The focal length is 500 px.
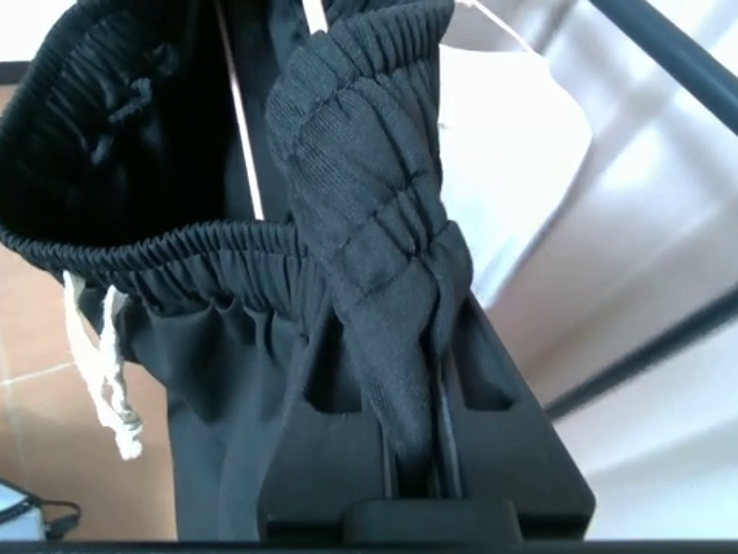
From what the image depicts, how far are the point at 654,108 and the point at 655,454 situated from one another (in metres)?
0.473

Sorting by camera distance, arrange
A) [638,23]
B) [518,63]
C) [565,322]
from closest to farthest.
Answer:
[638,23] → [518,63] → [565,322]

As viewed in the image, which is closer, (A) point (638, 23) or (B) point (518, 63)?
(A) point (638, 23)

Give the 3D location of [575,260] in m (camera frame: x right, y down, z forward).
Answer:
(0.303, -0.024, 0.731)

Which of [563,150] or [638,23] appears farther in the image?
[563,150]

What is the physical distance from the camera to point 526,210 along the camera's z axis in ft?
2.280

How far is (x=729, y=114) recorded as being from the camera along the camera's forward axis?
324 millimetres

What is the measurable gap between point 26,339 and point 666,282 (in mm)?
1337

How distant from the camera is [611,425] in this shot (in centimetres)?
75.2

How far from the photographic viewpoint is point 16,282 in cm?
123.9

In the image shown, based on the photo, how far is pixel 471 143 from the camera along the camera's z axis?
0.610 meters

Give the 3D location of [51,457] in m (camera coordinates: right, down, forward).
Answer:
(-0.700, 0.398, 1.060)

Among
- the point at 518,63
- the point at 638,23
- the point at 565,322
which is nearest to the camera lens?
the point at 638,23

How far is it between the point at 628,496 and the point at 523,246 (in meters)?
0.420

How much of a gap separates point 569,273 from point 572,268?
1.1 cm

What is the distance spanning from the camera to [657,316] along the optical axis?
65.0cm

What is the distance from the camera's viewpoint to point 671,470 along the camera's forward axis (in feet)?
2.267

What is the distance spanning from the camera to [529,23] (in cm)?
66.0

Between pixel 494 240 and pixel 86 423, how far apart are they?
100.7 centimetres

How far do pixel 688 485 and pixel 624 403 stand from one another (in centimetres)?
12.7

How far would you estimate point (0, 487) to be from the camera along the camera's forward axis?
2.588 ft

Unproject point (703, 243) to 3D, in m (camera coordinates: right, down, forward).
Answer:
(0.390, -0.039, 0.583)
